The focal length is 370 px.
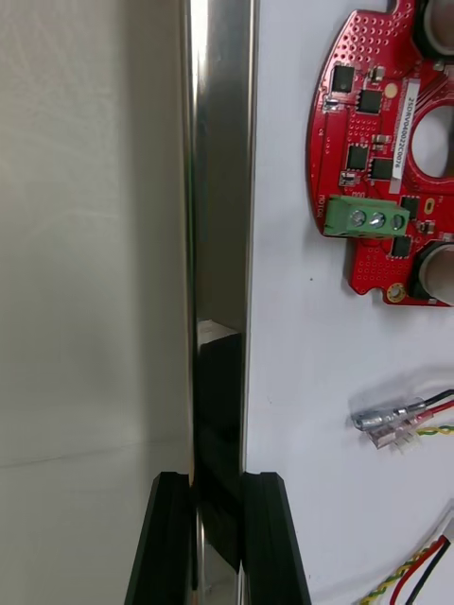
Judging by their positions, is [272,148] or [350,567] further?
[350,567]

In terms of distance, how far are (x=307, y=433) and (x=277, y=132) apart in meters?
0.106

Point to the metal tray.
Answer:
[220, 190]

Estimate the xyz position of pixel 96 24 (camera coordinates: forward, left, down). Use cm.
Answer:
(8.6, 2.8, -6.5)

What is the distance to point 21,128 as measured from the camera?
0.290ft

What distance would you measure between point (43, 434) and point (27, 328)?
0.114 ft

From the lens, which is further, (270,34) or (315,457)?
(315,457)

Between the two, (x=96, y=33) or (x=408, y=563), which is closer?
(x=96, y=33)

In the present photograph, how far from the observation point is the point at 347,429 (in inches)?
5.75

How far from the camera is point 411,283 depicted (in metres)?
0.131

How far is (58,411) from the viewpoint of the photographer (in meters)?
0.112

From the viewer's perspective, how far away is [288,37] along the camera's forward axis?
0.322 feet

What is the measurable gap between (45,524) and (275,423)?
8.5cm

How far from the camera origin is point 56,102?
3.49 inches

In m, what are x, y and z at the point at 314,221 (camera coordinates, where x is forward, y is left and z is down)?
(0.116, -0.030, -0.025)

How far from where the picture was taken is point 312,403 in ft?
0.452

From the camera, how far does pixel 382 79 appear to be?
108mm

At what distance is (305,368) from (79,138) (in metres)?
0.100
